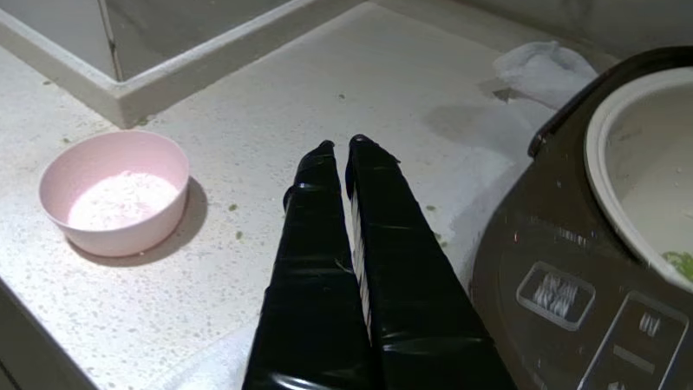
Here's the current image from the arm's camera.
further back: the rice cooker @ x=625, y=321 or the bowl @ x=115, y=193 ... the bowl
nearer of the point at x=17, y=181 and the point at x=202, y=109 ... the point at x=17, y=181
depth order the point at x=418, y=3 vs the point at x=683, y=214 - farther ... the point at x=418, y=3
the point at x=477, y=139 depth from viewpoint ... 0.569 m
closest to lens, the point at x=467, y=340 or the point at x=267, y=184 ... the point at x=467, y=340
